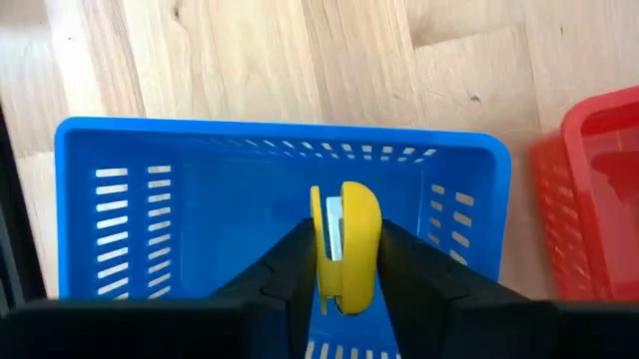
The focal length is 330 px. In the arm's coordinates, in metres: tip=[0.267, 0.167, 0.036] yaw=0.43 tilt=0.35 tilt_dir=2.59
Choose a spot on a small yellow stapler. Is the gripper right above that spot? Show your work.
Small yellow stapler: pixel (343, 244)
Going straight down, the gripper lands at: (349, 233)
Error right in the picture: about 0.000 m
Error up in the picture: about 0.000 m
Picture right, in the arm's axes = (cos(yaw), sin(yaw)) = (cos(0.43), sin(0.43)) = (0.909, 0.417)
Picture up, in the arm's axes = (-sin(yaw), cos(yaw)) = (-0.417, 0.909)
Move = error right * picture right + error up * picture up = 0.000 * (0.909, 0.417) + 0.000 * (-0.417, 0.909) = (0.000, 0.000) m
New position = tip + move = (0.267, 0.167) + (0.000, 0.000) = (0.267, 0.167) m
Length of the move = sqrt(0.000^2 + 0.000^2) = 0.000 m
Lined up (within 0.02 m)? 0.000 < 0.02, so yes
